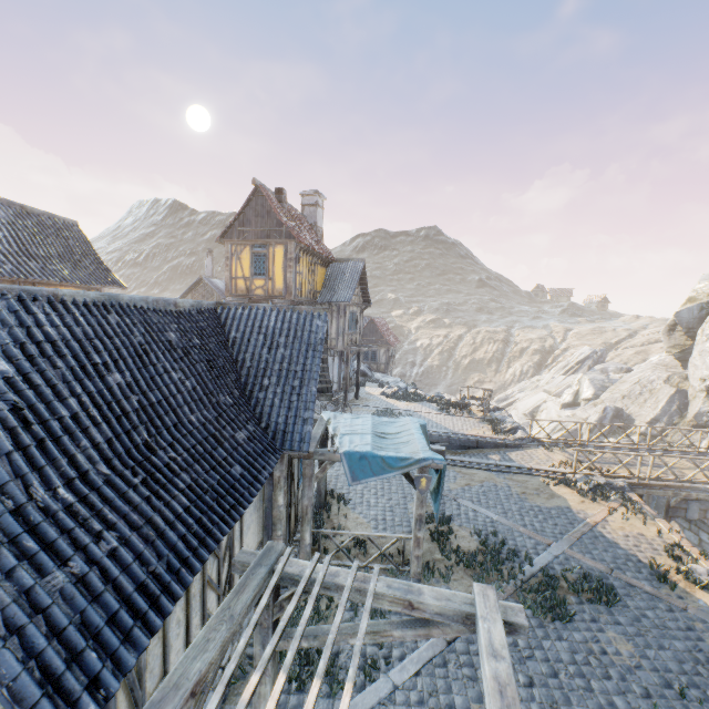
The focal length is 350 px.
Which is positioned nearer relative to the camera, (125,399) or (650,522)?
(125,399)

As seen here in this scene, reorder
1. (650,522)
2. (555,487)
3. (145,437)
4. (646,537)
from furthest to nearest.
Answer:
(555,487), (650,522), (646,537), (145,437)

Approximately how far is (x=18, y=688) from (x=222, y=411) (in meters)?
4.59

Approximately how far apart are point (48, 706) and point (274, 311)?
7.98 metres

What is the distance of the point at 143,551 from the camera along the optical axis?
3514 mm

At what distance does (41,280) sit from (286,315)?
9905mm

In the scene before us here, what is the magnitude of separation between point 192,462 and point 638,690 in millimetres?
8614

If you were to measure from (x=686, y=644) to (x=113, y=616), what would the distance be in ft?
34.2

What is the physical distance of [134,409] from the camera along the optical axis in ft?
16.0

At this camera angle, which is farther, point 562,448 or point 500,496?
point 562,448

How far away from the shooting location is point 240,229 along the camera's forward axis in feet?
63.7

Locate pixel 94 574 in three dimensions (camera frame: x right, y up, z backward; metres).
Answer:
(-2.22, -1.88, -3.03)

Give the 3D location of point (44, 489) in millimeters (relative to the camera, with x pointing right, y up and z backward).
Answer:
(-2828, -1230, -3238)

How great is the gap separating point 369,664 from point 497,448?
1422 centimetres

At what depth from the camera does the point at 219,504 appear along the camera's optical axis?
16.0 ft

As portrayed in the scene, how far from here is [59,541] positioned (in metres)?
2.98

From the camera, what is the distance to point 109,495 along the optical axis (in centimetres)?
366

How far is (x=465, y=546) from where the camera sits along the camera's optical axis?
9.98 metres

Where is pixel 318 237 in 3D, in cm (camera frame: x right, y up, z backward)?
(-253, 821, -2491)

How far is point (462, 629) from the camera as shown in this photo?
13.7ft

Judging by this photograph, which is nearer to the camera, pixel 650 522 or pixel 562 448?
pixel 650 522

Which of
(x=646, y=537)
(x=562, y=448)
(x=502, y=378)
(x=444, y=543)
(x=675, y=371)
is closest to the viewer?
(x=444, y=543)

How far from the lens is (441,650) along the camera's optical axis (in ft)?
22.2
